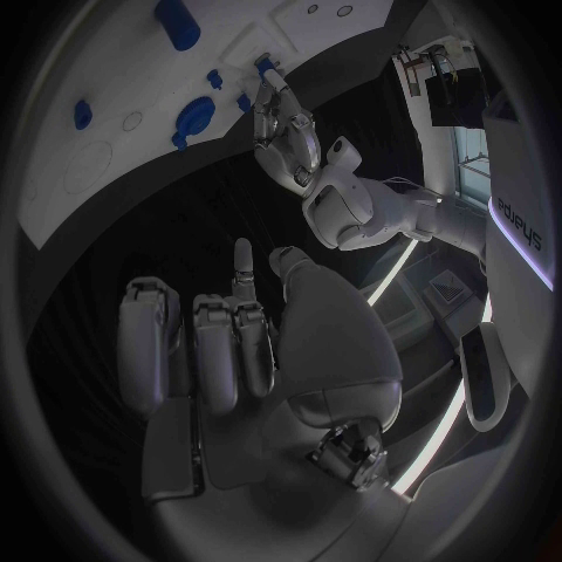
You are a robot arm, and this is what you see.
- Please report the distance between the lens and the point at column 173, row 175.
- 30.1 centimetres
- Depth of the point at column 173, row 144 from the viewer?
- 18.3 centimetres
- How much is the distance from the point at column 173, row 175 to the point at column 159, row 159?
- 10.5 centimetres
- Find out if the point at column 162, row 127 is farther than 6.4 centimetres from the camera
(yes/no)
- yes
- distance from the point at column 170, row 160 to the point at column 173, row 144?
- 7.9 centimetres
